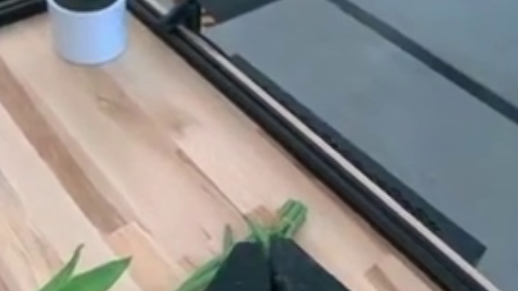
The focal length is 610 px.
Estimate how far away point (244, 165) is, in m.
0.67
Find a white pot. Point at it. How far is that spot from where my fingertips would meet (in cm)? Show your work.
Where the fingertips would meet: at (255, 264), depth ≈ 10.9 cm
White pot: at (86, 31), depth ≈ 74.6 cm
Ahead = object depth - fingertip depth = 74.6 - 10.9 = 63.7 cm
Right of the fingertips ≈ -14.6 cm
Down from the fingertips ≈ -17.9 cm
Straight-line distance = √(ahead² + right² + down²) = √(63.7² + (-14.6)² + (-17.9)²) = 67.8 cm
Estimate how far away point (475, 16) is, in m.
2.56
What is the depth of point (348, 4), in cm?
258.3
